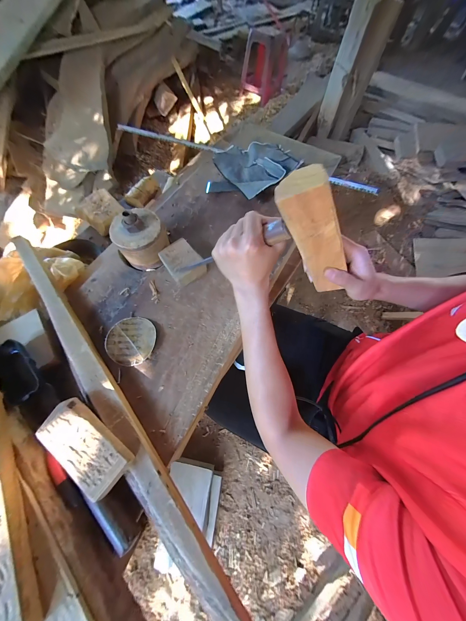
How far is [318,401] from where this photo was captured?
0.472 m

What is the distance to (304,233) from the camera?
26.0cm

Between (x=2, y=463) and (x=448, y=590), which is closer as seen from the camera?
(x=448, y=590)

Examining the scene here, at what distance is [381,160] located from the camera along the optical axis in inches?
65.04

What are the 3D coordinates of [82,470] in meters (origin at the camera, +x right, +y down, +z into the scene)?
(-0.205, 0.218, 0.284)

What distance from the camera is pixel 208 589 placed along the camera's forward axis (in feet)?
0.858

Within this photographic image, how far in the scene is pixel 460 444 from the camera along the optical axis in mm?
178

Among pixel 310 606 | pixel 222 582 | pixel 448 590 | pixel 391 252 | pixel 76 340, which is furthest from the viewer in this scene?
pixel 391 252

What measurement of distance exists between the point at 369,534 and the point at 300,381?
43.6 centimetres

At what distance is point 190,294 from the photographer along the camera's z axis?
442mm

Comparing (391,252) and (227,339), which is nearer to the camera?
(227,339)

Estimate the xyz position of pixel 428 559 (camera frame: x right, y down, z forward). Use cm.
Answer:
(14.2, 18.0, 15.1)

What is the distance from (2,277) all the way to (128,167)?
1.610 metres

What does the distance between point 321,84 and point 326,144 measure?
0.501 meters

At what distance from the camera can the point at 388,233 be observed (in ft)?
4.779

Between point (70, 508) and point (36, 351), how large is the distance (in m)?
0.253

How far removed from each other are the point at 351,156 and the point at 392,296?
1851 millimetres

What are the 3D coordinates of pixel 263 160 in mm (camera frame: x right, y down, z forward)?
(81, -396, 552)

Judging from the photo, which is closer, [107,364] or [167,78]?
[107,364]

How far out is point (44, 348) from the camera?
1.247 ft

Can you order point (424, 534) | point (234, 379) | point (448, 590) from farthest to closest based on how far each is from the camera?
point (234, 379) → point (424, 534) → point (448, 590)

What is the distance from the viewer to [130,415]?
33.7 cm

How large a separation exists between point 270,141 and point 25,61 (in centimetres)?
209.9
